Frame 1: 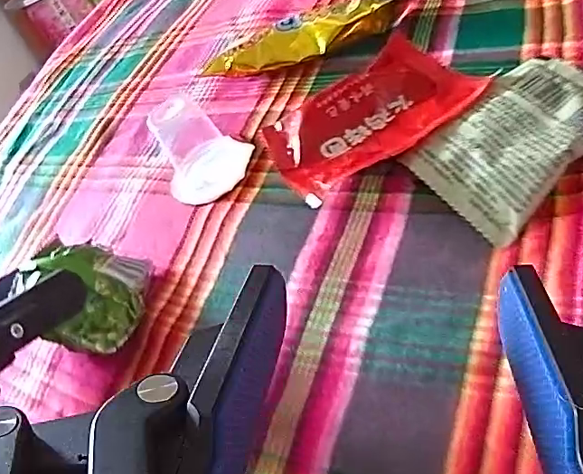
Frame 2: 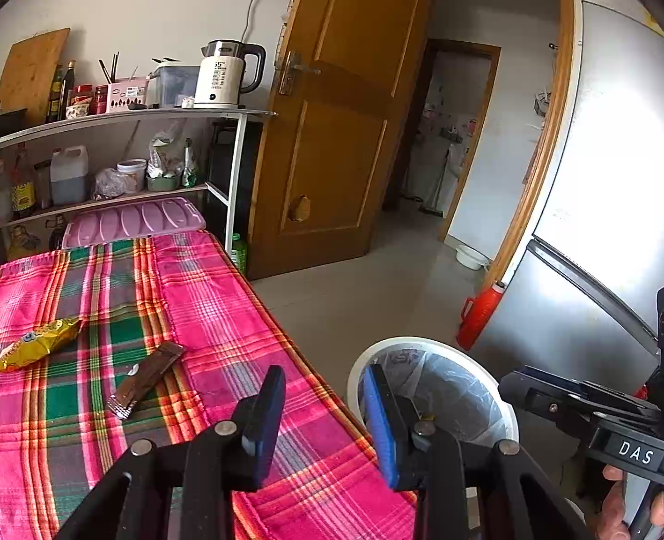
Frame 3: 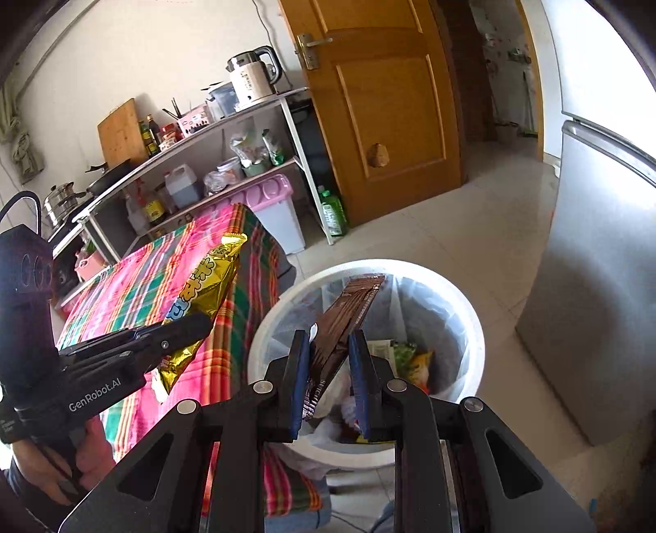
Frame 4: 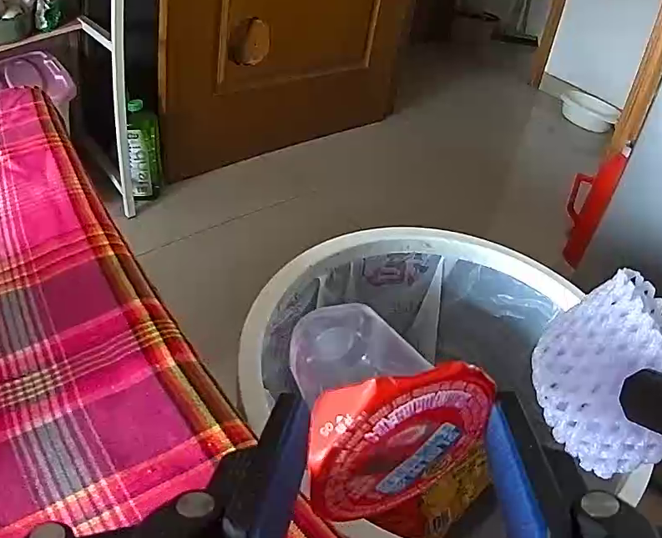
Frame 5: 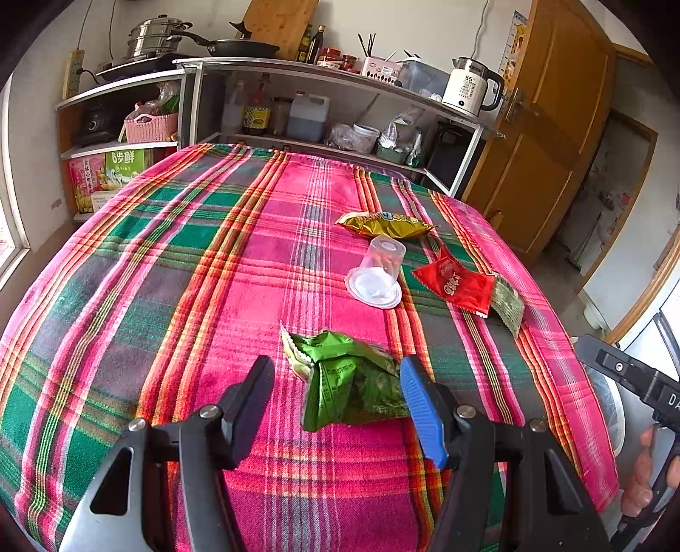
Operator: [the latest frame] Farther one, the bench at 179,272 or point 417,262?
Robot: Point 417,262 is further.
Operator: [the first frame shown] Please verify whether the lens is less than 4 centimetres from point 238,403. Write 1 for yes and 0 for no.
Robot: 0
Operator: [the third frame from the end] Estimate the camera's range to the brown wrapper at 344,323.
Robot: Its depth is about 12.8 centimetres.
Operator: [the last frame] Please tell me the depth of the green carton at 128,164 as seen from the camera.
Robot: That's 70.5 centimetres.
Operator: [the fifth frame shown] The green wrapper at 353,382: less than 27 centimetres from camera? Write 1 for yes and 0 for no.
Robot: 1
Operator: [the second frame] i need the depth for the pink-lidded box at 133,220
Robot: 84.8 centimetres or so.
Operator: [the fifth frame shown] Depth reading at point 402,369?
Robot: Approximately 11.3 centimetres.
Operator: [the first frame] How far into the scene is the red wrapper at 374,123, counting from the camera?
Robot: Roughly 24.3 centimetres from the viewpoint.
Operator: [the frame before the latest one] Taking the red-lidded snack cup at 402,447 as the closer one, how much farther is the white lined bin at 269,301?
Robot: That's about 17.8 centimetres.
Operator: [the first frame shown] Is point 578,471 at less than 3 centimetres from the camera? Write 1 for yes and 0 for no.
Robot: 0
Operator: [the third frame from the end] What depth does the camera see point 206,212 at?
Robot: Estimated at 117.2 centimetres.
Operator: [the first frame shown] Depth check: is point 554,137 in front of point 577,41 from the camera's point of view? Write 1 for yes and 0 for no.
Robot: 1
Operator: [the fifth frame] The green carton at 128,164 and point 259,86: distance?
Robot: That's roughly 61.8 centimetres.
